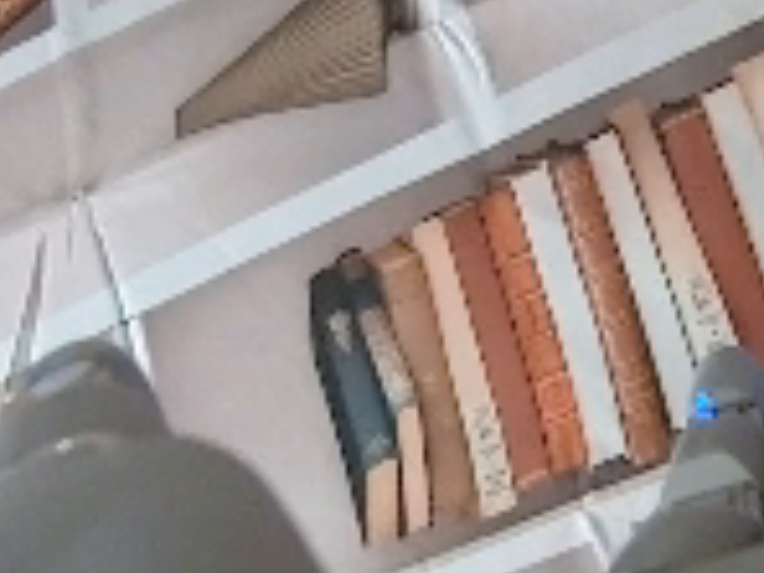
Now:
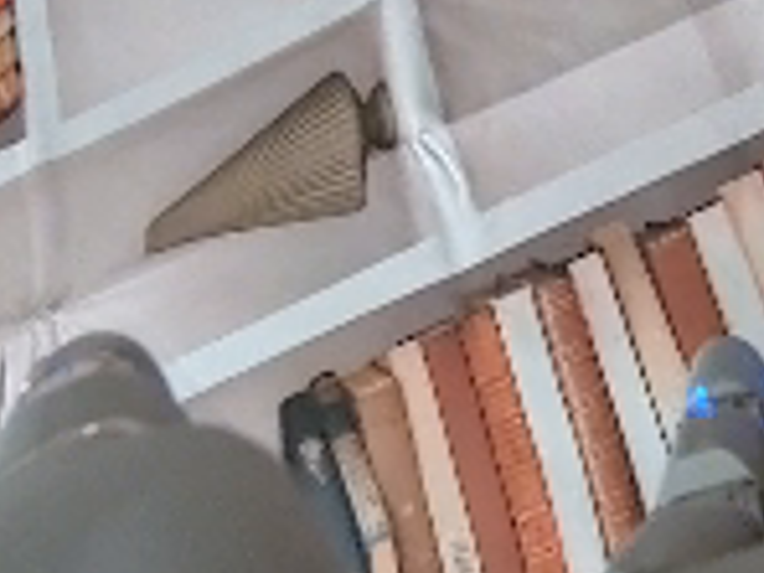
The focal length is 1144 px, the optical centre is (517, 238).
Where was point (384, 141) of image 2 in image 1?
[405, 26]
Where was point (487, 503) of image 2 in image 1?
[508, 370]
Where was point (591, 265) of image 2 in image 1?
[606, 144]
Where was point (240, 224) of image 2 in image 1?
[270, 106]
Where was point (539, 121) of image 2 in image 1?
[558, 3]
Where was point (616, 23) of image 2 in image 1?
out of view
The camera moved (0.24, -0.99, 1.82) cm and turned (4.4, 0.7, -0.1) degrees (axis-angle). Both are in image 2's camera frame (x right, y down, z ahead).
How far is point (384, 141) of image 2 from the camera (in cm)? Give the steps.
Match in image 1: (405, 26)
Lens distortion: small, but non-square pixels can throw off triangulation
Depth ≈ 53.3 cm
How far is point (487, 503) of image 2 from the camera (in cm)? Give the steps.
Match in image 1: (508, 370)
Lens distortion: small, but non-square pixels can throw off triangulation
Depth ≈ 47.3 cm
